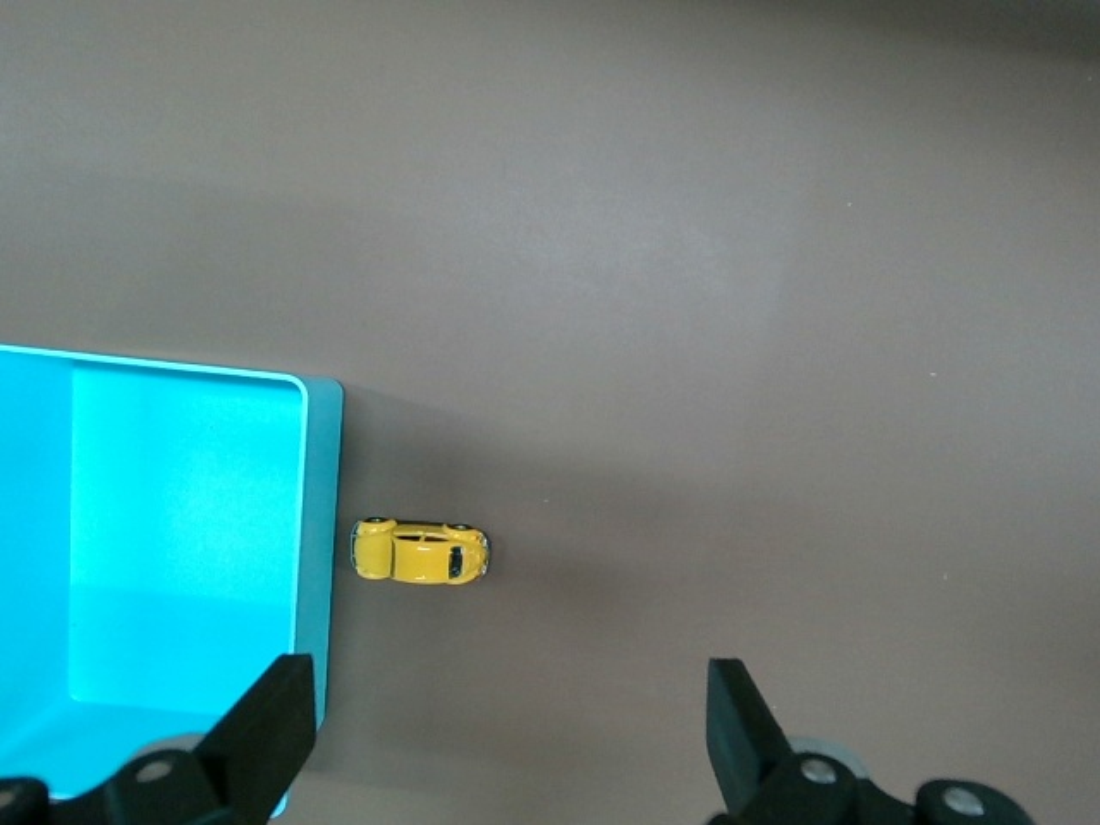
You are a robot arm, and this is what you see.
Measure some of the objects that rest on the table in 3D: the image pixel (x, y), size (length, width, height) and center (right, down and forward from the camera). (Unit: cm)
- yellow toy car: [382, 547], [10.7, 4.7, 3.6], [-10.3, 10.9, 54.0] cm

